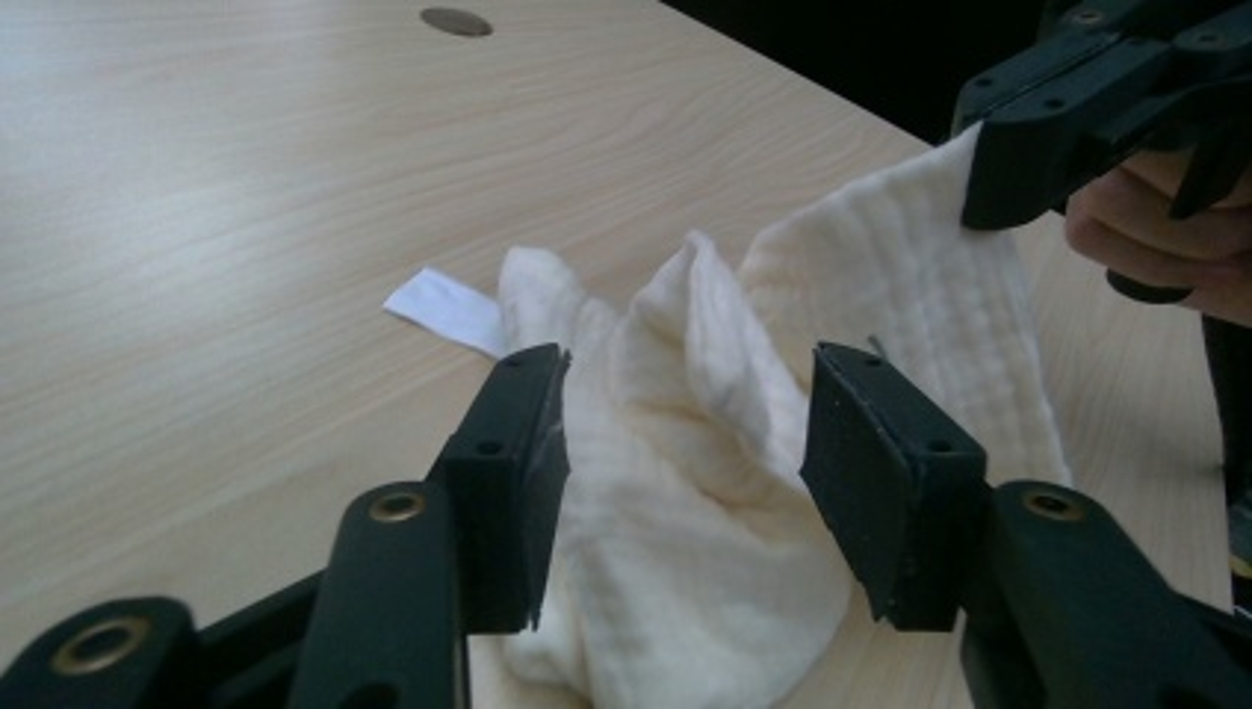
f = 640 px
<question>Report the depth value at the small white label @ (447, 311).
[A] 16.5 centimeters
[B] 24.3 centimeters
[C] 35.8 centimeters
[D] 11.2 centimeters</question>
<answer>B</answer>
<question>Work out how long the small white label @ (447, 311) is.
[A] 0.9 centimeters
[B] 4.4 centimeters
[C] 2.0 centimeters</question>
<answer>B</answer>
